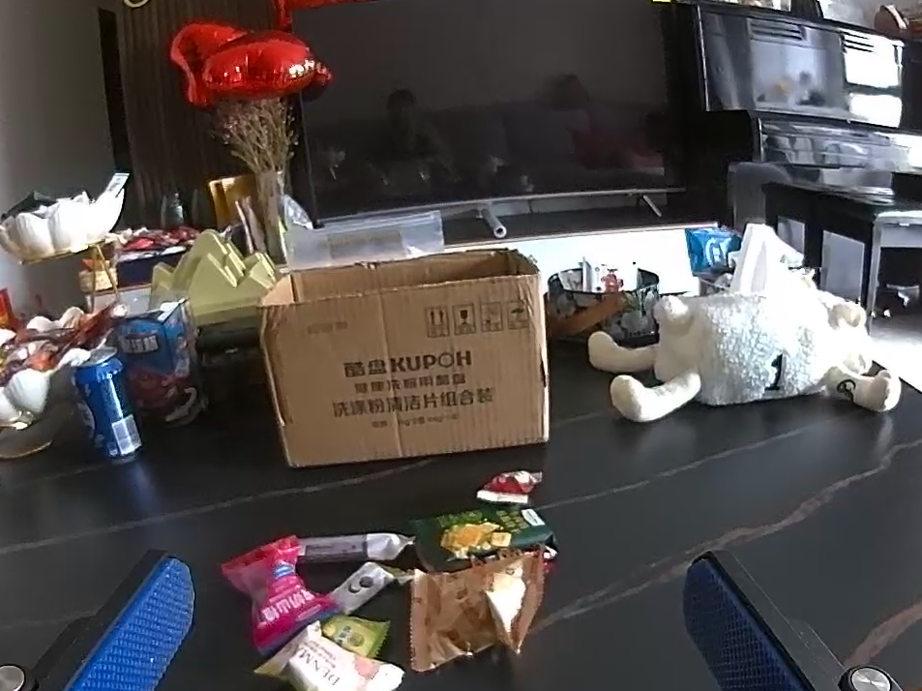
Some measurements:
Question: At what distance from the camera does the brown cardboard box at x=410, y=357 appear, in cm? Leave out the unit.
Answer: 47.9

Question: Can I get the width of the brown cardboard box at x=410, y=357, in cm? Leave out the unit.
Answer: 22.9

